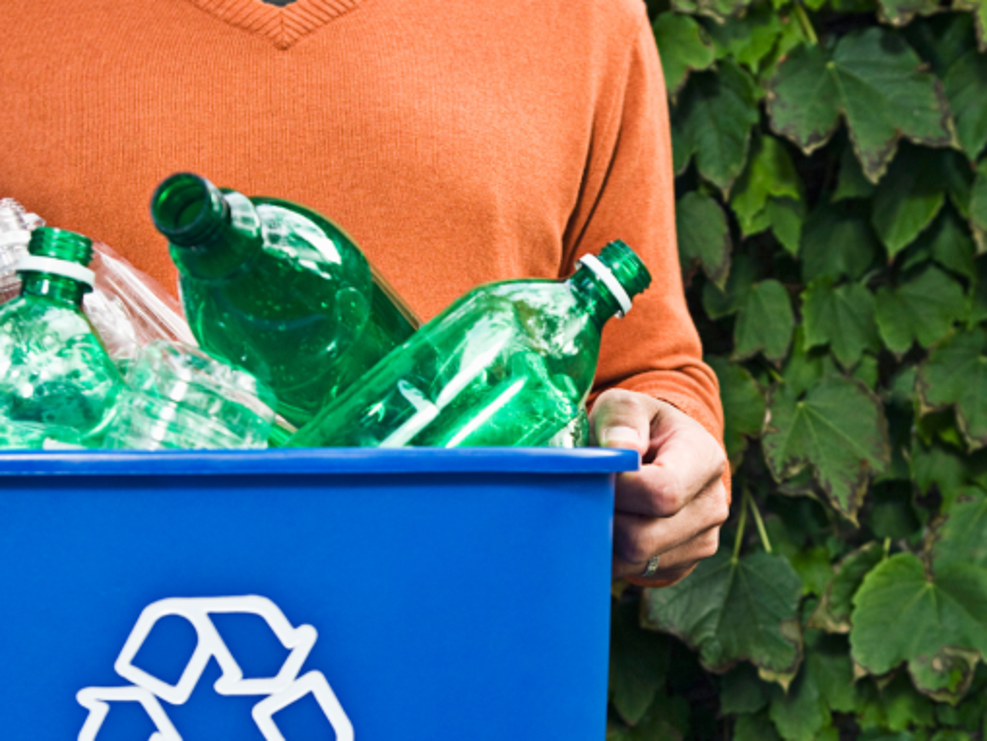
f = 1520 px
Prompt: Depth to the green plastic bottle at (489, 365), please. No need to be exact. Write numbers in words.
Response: Seventy-three centimetres.

